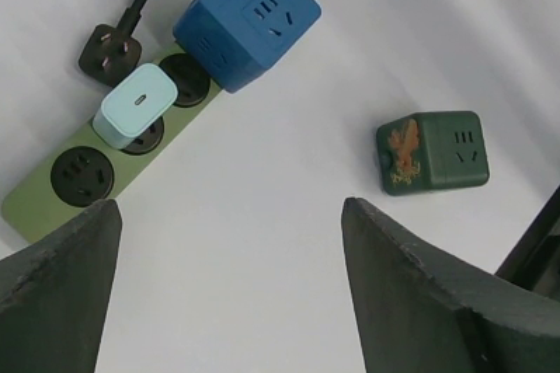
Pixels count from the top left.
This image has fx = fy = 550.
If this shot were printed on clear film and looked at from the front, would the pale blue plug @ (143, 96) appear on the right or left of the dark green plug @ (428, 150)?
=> Left.
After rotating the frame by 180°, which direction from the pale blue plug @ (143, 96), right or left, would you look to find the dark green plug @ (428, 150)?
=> Left.
